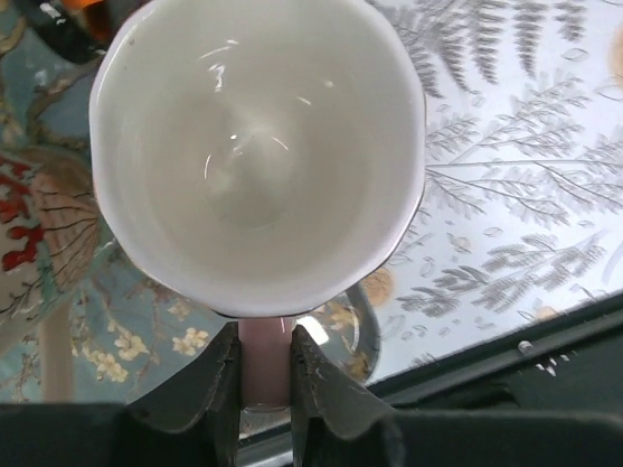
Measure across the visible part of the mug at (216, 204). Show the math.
True size ≈ 7.7 cm
Edge pixels: (98, 204), (417, 204)
Size in pixels = 417 - 98 = 319 px
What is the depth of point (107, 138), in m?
0.106
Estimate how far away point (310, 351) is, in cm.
11.0
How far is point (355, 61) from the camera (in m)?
0.109
